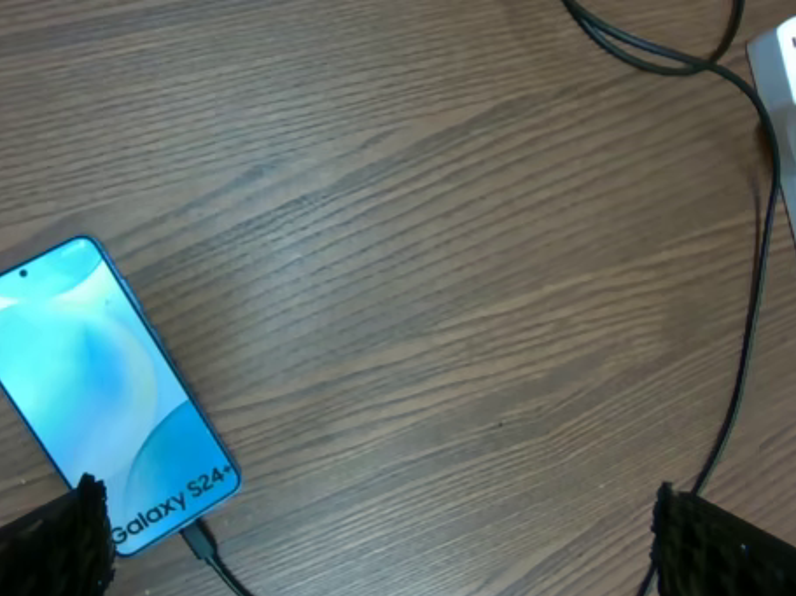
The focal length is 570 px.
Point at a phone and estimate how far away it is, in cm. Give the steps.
Pixel: (53, 322)
Edges: (18, 265), (186, 525)
Apparent size = sqrt((186 - 18)**2 + (525 - 265)**2) = 310 px
Real size ~ 15.8 cm
Distance = focal length * real size / apparent size = 570 * 15.8 / 310 = 29.1 cm
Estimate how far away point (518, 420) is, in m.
0.364
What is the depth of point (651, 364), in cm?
39.1
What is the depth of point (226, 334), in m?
0.314
